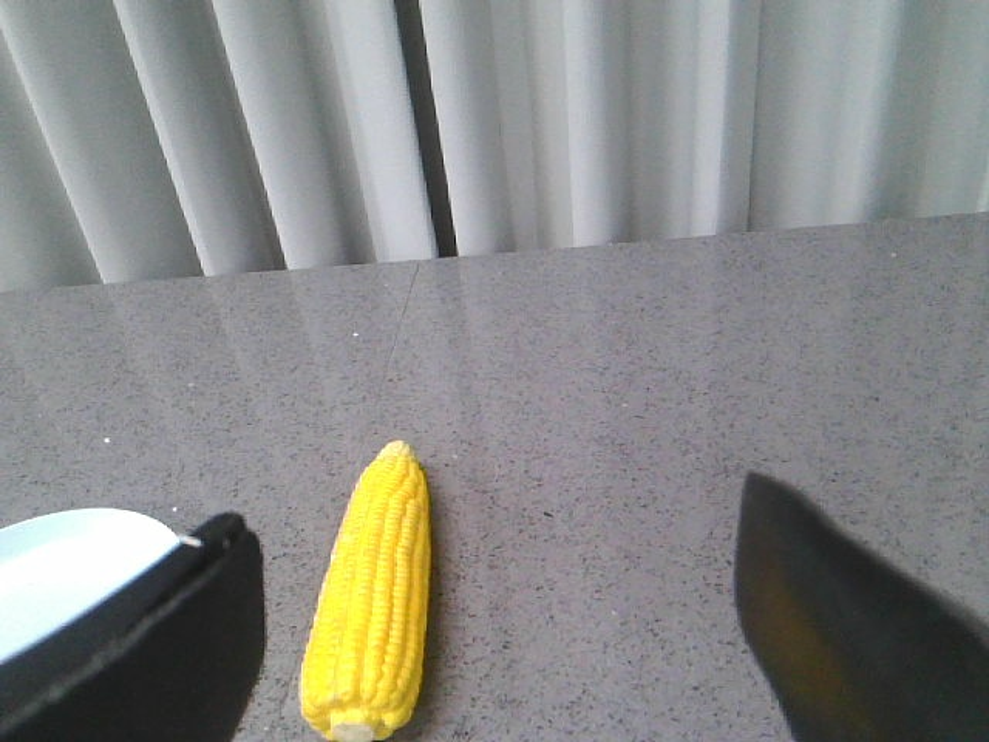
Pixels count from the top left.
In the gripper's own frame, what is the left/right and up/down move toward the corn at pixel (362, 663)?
Left by 5.7 cm, then down by 16.0 cm.
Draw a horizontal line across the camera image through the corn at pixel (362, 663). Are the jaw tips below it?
No.
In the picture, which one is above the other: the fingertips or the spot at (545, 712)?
The fingertips.
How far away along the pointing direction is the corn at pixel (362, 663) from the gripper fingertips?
15.3 cm.
